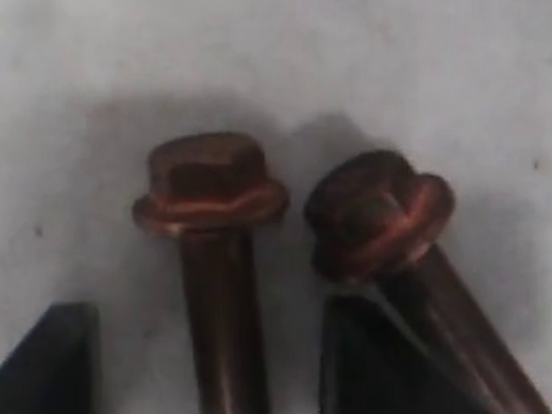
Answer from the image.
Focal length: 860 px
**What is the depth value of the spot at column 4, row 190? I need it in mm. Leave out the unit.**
123

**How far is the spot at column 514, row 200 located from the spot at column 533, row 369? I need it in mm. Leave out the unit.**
27

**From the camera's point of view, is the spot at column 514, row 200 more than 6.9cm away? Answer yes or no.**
yes

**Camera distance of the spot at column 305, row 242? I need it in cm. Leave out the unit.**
13.0

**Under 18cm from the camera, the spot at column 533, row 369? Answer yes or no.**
yes

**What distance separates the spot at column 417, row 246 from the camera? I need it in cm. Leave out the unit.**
11.6

